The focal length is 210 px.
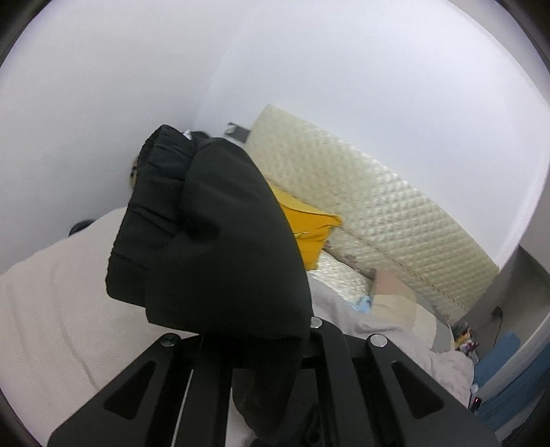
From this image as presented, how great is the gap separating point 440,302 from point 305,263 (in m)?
0.91

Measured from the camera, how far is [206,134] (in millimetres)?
1187

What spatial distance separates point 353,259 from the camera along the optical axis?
100.3 cm

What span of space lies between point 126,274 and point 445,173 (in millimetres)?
1217

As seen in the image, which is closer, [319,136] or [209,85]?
[319,136]

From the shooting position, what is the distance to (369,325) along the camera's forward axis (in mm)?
554

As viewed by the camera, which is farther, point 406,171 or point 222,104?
point 222,104

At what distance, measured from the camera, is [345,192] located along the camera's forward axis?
0.93 m

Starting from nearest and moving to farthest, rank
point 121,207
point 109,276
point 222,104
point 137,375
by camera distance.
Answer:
point 137,375
point 109,276
point 121,207
point 222,104

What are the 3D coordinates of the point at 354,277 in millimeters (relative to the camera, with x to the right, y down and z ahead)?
(387, 245, 932)

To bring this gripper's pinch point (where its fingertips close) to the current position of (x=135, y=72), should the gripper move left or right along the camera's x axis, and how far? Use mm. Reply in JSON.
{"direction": "left", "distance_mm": 602}

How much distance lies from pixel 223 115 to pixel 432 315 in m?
1.55

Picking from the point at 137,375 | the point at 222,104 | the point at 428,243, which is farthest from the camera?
the point at 222,104

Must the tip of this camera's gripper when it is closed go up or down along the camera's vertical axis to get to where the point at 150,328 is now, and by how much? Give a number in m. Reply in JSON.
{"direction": "down", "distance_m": 0.179}

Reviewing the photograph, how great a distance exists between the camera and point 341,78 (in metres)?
0.83

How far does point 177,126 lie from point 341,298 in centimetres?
122.5

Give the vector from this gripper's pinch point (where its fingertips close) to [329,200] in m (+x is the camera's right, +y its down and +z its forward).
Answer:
(0.266, -0.155, 0.832)

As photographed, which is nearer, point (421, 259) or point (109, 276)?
point (109, 276)

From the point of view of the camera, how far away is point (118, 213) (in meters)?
0.55

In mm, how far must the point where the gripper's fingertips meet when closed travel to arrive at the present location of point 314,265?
724

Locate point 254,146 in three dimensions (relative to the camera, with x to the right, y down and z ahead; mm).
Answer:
(-95, -402, 1008)

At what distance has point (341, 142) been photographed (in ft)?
2.88

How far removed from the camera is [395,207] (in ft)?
2.88

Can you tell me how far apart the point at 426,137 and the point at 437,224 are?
433mm

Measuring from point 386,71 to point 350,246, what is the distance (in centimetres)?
93.4

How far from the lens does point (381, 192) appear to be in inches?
34.68

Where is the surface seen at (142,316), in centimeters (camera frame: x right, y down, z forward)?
(-28.0, 19.4, 36.1)
